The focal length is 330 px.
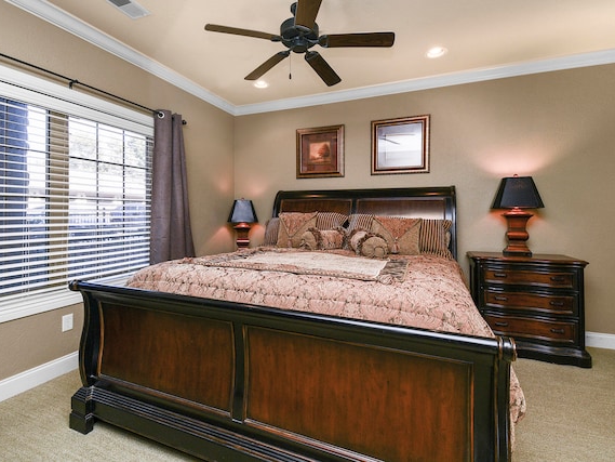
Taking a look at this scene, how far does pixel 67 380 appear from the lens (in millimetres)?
2410

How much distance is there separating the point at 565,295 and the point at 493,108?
1.97 metres

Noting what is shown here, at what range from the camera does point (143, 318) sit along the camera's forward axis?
178 centimetres

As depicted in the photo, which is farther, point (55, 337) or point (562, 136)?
point (562, 136)

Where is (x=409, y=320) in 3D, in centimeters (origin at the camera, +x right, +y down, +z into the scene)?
(42, 37, 137)

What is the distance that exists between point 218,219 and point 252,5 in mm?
2615

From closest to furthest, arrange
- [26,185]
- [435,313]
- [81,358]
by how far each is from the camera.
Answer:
[435,313] < [81,358] < [26,185]

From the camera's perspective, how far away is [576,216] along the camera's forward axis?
3267mm

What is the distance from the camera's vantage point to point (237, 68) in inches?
135

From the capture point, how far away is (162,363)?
1730 millimetres

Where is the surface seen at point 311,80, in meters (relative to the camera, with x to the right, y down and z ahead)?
(0.04, -1.71, 3.71)

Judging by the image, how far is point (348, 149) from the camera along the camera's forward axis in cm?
411

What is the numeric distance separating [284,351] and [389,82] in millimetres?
3426

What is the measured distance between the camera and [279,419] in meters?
1.46

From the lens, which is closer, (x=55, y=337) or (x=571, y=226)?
(x=55, y=337)

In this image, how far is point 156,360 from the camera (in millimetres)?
1748

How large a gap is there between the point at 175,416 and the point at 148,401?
21 cm

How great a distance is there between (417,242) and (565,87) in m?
2.14

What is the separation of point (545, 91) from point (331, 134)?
2.24 m

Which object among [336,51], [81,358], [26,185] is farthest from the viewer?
[336,51]

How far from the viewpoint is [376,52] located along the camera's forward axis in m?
3.12

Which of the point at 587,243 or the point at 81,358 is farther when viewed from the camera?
the point at 587,243

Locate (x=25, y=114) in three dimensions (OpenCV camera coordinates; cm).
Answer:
(-201, -83, 224)
